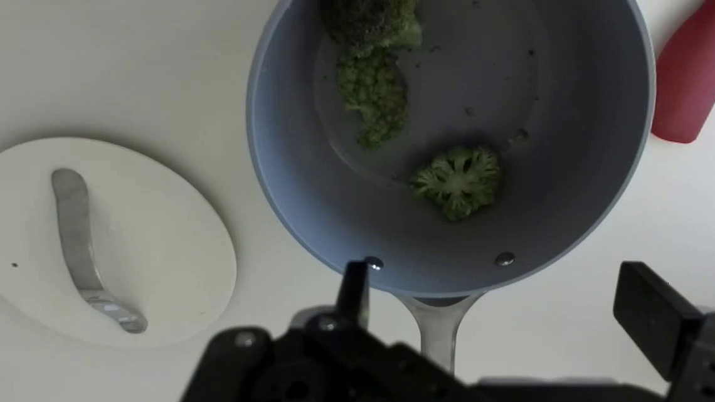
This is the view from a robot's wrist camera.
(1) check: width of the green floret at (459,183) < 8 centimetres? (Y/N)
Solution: Y
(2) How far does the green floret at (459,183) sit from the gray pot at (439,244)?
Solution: 4.7 centimetres
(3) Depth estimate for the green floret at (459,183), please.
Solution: 32.9 centimetres
